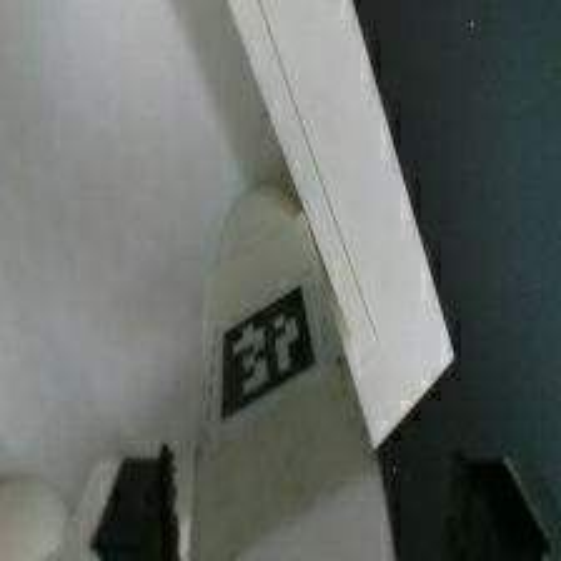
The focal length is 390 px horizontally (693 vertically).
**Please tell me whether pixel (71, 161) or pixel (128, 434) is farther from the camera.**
It would be pixel (128, 434).

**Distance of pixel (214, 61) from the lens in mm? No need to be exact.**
Depth: 130 millimeters.

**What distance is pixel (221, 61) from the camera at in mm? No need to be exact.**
131 millimeters.

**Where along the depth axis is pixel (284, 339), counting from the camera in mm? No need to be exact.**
That's 87 millimeters.

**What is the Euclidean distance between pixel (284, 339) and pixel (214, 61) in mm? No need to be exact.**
About 68 millimeters.

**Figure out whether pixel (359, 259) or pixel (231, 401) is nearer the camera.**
Pixel (231, 401), by the look of it.

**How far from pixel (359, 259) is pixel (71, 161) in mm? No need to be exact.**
Best guess: 96 millimeters.

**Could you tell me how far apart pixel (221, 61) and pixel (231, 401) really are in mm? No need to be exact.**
roughly 74 millimeters

